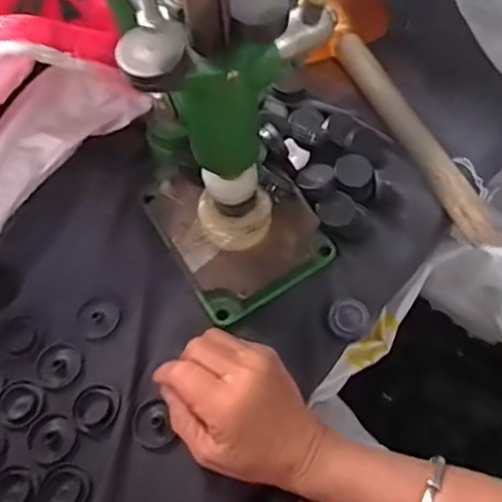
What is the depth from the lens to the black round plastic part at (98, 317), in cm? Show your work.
Edges: (77, 319), (120, 319)
Physical size across the view: about 3.4 cm
Size in the image = 120 - 77 = 43 px
Focal length: about 570 px
Distance from the camera = focal length * physical size / size in the image = 570 * 3.4 / 43 = 45.1 cm
